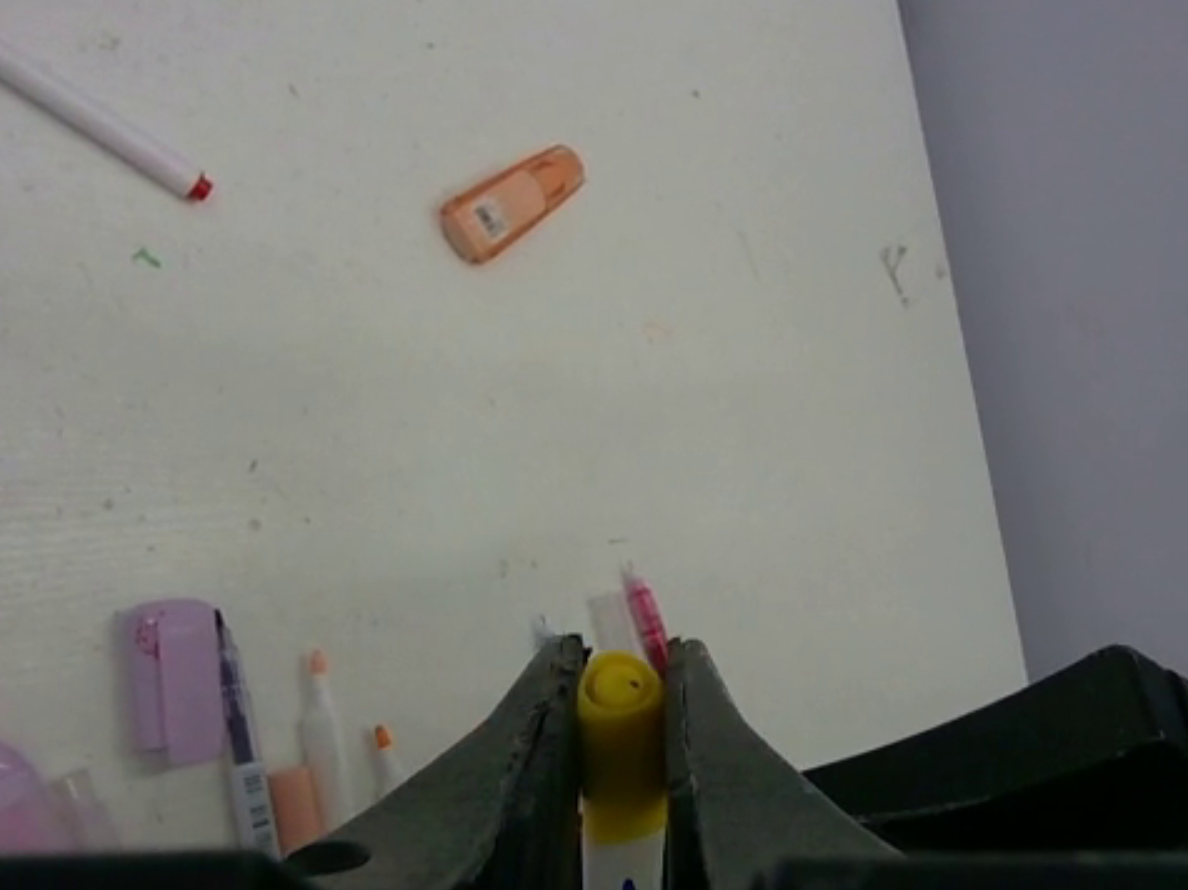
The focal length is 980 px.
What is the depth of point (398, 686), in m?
0.330
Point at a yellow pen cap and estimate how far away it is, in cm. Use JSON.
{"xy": [621, 691], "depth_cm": 12.9}
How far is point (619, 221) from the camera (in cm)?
46.0
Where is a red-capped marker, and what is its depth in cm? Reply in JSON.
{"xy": [53, 88], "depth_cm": 27.4}
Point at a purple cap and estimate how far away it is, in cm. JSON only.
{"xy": [168, 678], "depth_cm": 26.1}
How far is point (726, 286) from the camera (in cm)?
51.7
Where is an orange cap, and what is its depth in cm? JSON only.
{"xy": [508, 201], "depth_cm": 39.2}
